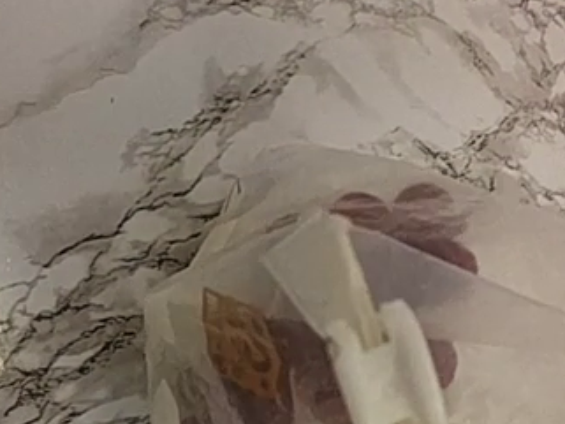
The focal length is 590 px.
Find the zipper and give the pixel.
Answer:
(321, 273)

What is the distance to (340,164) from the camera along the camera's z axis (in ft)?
1.033

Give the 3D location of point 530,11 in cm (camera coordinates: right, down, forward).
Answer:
(21.3, -17.7, 46.6)

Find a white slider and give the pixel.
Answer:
(391, 372)

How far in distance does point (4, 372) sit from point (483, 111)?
1.122 ft

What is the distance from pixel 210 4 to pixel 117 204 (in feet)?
0.384

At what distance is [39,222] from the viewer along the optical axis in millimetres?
235

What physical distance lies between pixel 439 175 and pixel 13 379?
26.6cm

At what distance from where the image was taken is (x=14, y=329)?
0.222 metres

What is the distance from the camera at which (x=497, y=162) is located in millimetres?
401

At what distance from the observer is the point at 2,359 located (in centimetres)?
21.7

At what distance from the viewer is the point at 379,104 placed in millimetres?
347

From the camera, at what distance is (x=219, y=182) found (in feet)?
0.927

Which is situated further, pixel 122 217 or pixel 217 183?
pixel 217 183

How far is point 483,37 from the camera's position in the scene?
41.7 centimetres

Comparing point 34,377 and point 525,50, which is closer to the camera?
point 34,377

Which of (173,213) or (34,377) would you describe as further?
(173,213)

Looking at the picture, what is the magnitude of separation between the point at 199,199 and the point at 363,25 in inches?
6.25

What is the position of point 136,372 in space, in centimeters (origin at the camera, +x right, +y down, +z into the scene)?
(-6.4, 6.9, 24.6)
